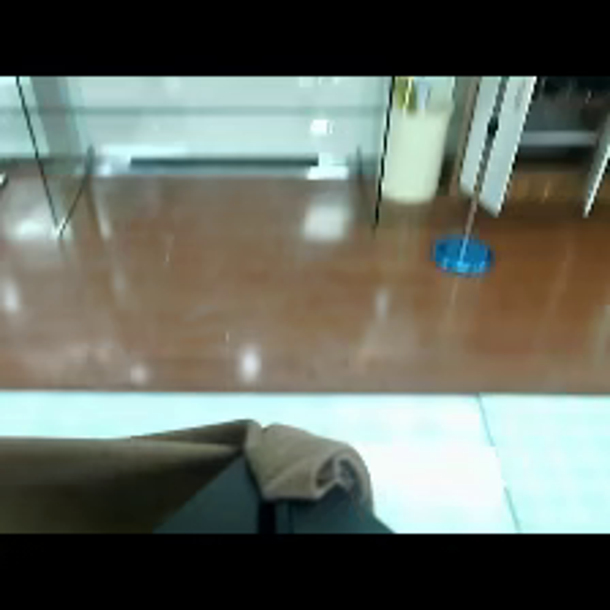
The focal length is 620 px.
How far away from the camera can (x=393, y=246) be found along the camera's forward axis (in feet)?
3.93

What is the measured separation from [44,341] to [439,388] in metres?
0.62

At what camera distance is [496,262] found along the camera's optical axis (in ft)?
3.81

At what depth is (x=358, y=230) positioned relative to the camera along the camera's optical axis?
4.074ft

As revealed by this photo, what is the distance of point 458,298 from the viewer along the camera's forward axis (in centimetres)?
108.7

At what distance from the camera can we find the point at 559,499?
2.624 feet

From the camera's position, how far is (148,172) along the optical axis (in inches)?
55.56

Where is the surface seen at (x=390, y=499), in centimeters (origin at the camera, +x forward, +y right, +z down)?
(79.8, 16.1, 20.6)

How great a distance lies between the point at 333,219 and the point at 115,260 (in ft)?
1.45

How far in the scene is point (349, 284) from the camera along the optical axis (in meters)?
1.11

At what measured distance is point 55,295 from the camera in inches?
43.01

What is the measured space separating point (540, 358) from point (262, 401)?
446 mm

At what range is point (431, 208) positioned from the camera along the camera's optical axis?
129.8 centimetres

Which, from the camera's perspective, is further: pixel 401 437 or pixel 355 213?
pixel 355 213

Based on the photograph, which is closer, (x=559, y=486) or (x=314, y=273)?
(x=559, y=486)

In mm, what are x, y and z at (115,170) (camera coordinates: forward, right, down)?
(1423, -340, -385)

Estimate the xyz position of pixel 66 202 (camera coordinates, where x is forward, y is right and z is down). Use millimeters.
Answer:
(1320, -419, -288)

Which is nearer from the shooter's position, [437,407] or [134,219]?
[437,407]

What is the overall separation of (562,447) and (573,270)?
426 mm

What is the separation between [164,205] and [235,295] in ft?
1.11

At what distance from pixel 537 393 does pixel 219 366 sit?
0.48 metres
